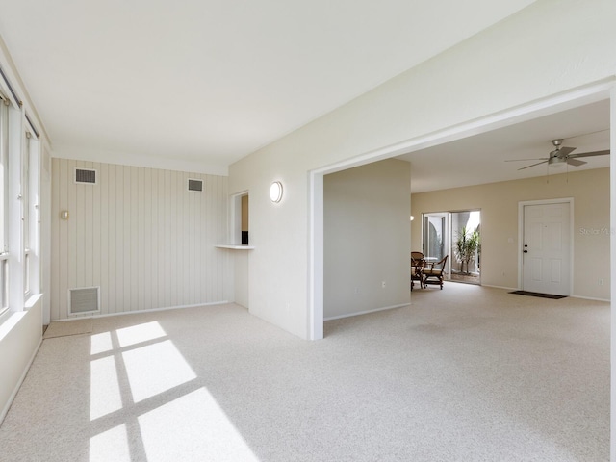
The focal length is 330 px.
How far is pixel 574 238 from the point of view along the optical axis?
6.76 metres

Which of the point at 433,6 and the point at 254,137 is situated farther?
the point at 254,137

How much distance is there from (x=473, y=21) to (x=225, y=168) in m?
4.98

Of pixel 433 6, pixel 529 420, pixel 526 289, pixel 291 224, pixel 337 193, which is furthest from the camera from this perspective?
pixel 526 289

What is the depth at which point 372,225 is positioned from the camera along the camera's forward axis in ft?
18.0

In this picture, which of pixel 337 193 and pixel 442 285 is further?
pixel 442 285

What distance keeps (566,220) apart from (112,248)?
29.1 feet

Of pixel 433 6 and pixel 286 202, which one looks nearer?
pixel 433 6

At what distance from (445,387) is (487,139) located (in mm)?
3473

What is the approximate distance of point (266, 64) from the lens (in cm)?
262

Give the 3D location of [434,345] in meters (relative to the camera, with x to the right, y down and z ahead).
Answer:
(1.49, 1.34, 3.82)

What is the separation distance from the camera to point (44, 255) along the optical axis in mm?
4680

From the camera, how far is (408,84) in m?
2.69

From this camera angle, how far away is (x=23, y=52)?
2441 mm

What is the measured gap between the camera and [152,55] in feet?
8.09

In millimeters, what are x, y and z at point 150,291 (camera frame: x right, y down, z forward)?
(-2706, 1034, 5590)

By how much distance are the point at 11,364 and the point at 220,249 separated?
12.5ft

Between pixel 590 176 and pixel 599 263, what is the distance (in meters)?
1.73

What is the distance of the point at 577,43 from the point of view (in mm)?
1716

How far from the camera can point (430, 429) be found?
218 cm

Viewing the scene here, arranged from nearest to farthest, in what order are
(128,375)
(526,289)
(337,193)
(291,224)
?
(128,375), (291,224), (337,193), (526,289)

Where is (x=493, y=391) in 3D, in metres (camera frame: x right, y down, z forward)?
(1.54, 1.34, 2.71)

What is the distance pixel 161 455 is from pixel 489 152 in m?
5.80
